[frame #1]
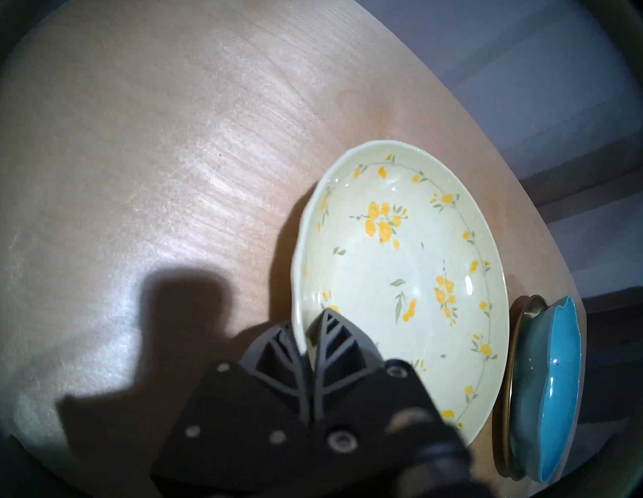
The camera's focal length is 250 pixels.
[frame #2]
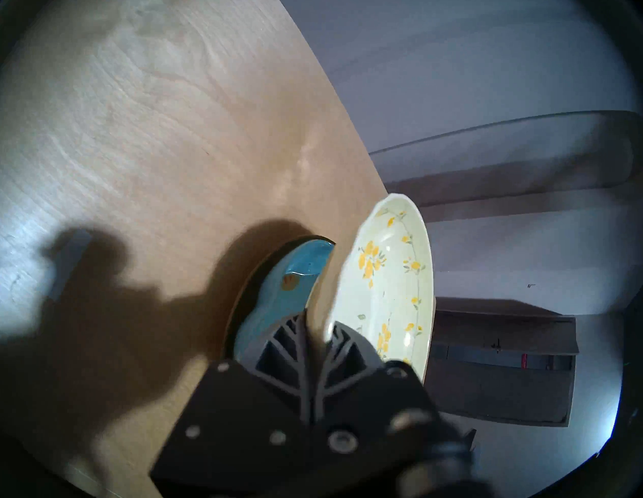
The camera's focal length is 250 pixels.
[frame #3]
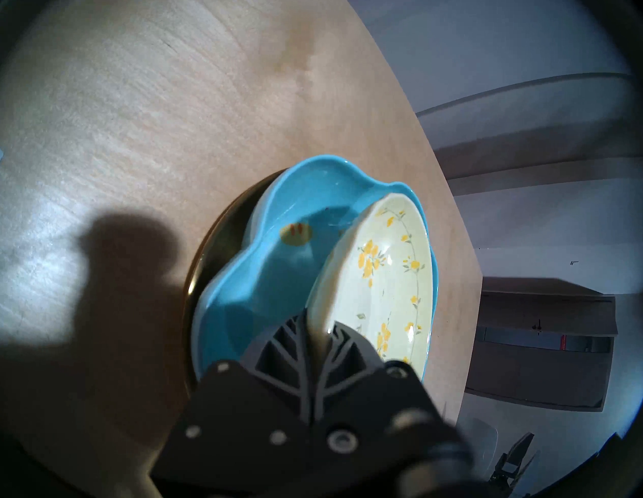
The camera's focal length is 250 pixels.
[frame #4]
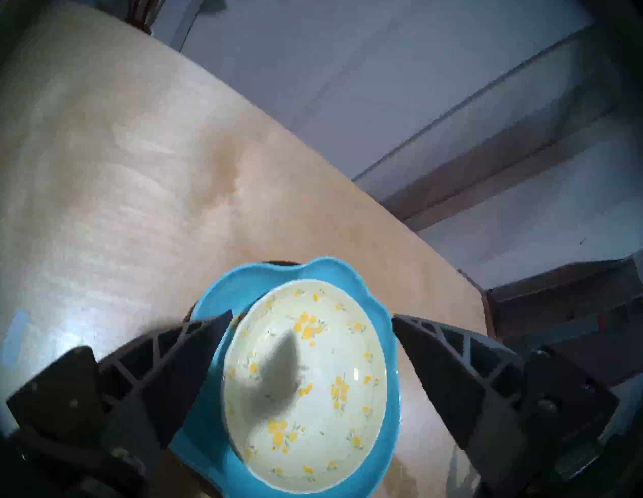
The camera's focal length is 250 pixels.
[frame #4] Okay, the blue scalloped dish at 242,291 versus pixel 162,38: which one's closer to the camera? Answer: blue scalloped dish at 242,291
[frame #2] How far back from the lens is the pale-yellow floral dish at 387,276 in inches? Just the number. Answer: 8.7
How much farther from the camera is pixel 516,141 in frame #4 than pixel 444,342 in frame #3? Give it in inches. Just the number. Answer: 40.2
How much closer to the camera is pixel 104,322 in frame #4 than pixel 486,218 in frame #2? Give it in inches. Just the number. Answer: 62.6
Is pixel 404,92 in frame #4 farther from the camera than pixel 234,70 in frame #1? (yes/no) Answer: yes
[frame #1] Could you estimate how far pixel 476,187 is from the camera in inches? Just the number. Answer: 10.7
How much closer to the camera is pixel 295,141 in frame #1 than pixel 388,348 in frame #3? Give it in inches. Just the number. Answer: 2.5
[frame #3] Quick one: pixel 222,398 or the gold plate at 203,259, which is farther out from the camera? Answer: gold plate at 203,259
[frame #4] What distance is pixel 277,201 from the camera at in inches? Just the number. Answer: 11.8
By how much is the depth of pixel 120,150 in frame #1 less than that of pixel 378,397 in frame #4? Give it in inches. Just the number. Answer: 4.8
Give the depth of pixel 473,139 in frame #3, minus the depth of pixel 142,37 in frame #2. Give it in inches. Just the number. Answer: 55.1
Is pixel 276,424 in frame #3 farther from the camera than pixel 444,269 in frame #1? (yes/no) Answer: no
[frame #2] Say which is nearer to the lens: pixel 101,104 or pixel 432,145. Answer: pixel 101,104
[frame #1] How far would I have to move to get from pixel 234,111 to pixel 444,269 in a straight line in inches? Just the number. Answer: 6.9
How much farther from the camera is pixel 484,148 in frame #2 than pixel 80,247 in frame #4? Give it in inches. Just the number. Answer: 52.5
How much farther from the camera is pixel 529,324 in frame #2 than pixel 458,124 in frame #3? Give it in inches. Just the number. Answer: 64.8
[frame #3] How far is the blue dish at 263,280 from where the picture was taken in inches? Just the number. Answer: 6.3
